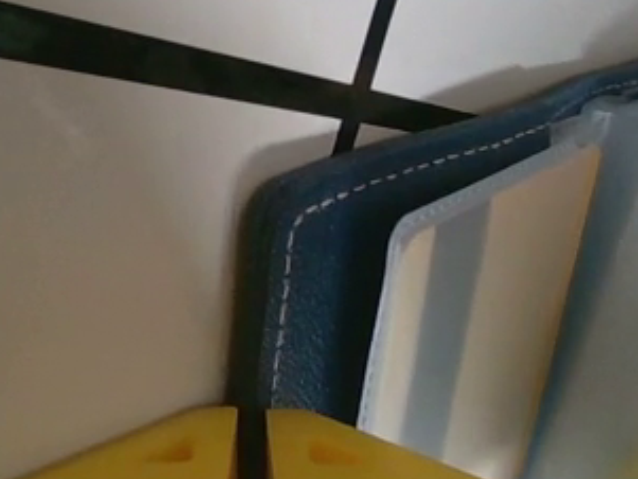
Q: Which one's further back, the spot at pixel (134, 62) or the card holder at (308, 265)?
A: Farther: the card holder at (308, 265)
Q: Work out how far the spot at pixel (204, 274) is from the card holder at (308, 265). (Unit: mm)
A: Looks like 11 mm.
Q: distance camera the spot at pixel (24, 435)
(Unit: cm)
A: The spot at pixel (24, 435) sits about 7.3 cm away.
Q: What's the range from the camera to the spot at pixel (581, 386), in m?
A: 0.150 m from the camera.
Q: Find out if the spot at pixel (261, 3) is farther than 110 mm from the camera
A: no
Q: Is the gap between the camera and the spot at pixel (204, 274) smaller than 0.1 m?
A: yes
